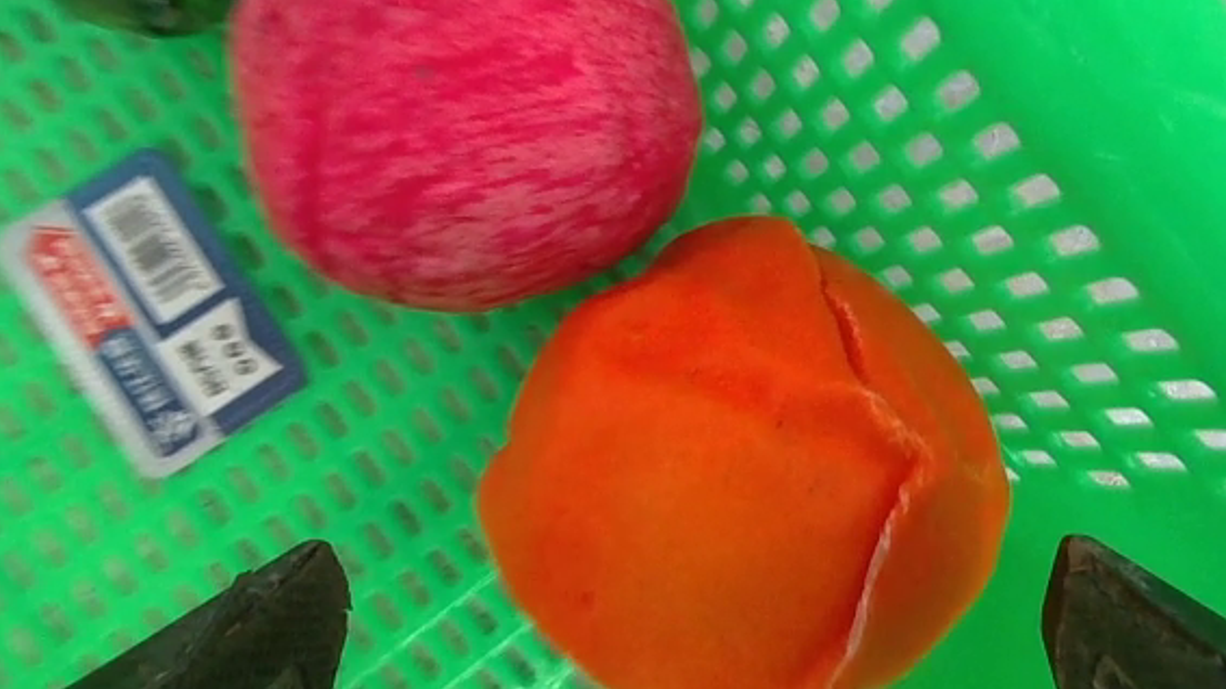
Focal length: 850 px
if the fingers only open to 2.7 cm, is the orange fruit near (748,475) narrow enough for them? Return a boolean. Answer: False
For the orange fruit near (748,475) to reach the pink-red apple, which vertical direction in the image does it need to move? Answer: up
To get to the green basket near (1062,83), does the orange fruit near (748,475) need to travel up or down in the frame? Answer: up
